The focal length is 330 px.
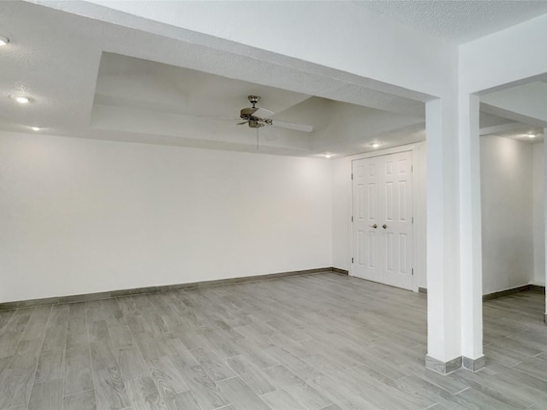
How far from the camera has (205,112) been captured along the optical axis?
4727 millimetres

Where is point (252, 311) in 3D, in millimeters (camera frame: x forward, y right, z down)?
(4277, -281, 1396)

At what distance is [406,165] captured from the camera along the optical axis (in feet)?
18.0

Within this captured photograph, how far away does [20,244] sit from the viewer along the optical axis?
4.37m

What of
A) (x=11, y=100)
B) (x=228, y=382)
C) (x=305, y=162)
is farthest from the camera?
(x=305, y=162)

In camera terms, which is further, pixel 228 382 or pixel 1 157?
pixel 1 157

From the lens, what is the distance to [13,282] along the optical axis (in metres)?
4.31

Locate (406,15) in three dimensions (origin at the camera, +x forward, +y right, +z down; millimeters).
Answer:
(2267, 918, -1306)

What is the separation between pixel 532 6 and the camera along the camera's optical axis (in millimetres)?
2155

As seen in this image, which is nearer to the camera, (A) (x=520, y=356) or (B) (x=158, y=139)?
(A) (x=520, y=356)

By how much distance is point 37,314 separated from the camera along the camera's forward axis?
4.06m

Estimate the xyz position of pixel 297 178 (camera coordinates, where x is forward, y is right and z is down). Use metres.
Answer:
(6.64, 0.49, -0.53)

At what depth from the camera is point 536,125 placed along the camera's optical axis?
3.84 meters

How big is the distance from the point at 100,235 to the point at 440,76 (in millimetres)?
4750

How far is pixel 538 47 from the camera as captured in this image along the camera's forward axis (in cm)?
230

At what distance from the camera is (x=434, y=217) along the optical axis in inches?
105

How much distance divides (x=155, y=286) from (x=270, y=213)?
244cm

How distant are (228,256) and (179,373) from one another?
327 centimetres

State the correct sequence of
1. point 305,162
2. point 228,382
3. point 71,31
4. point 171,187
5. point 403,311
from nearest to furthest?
point 71,31, point 228,382, point 403,311, point 171,187, point 305,162

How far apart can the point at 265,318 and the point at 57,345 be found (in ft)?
7.18

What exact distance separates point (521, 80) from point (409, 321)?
106 inches

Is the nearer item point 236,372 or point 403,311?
point 236,372

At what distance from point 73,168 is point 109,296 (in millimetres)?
1975
